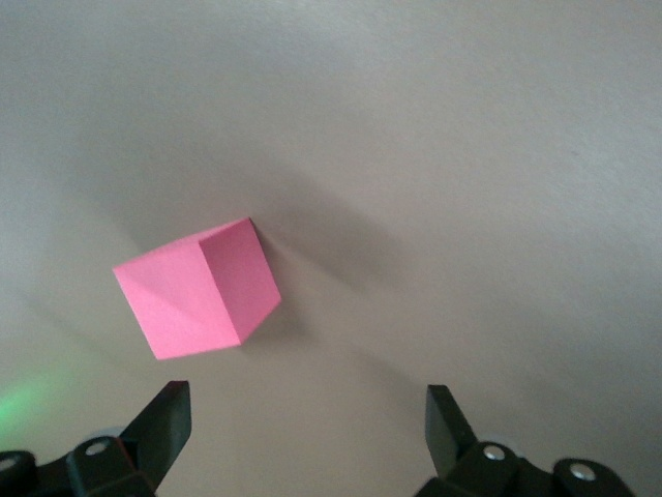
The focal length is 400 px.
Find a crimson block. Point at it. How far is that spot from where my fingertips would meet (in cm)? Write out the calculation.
Where the fingertips would meet: pixel (309, 404), depth ≈ 16.4 cm
Crimson block: pixel (197, 290), depth ≈ 21.2 cm
Forward = object depth − fingertip depth = 21.2 − 16.4 = 4.8 cm
Right of the fingertips ≈ -6.2 cm
Down from the fingertips ≈ -4.2 cm
Total distance = √(forward² + right² + down²) = √(4.8² + (-6.2)² + (-4.2)²) = 8.9 cm
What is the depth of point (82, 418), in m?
0.359
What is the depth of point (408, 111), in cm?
21.3
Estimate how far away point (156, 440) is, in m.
0.122
